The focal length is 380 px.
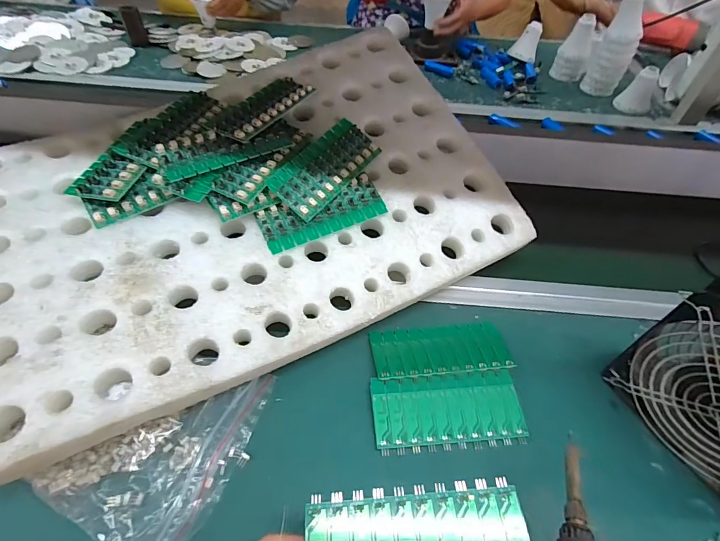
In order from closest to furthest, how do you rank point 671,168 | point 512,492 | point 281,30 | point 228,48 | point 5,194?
point 512,492 < point 5,194 < point 671,168 < point 228,48 < point 281,30

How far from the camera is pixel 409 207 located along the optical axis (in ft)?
1.447

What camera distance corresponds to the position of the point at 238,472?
31.9 cm

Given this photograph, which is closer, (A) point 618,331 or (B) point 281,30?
(A) point 618,331

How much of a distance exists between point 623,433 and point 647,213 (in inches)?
17.74

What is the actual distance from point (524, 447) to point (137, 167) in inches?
18.73

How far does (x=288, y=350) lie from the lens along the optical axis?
1.150 feet

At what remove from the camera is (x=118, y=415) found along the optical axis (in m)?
0.287

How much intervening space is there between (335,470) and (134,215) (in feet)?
1.065

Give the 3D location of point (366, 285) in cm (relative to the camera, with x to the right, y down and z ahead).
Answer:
(0.7, 1.6, 40.1)

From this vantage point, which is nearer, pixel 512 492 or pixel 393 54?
pixel 512 492

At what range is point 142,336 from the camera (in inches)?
12.84

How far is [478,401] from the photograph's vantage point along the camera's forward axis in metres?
0.360

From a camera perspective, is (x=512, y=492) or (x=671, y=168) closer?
(x=512, y=492)

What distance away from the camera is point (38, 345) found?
1.006 ft

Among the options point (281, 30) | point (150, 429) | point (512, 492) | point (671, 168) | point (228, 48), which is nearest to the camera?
point (512, 492)

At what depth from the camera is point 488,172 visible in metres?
0.466

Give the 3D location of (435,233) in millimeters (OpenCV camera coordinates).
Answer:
(85, -42, 429)

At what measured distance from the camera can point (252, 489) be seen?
31.5 centimetres

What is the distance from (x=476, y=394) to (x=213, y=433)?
24.0 centimetres

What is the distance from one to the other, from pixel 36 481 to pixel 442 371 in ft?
1.124

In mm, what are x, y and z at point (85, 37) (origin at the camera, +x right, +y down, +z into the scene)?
(-622, -527, 859)

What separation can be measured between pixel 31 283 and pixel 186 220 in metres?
0.145
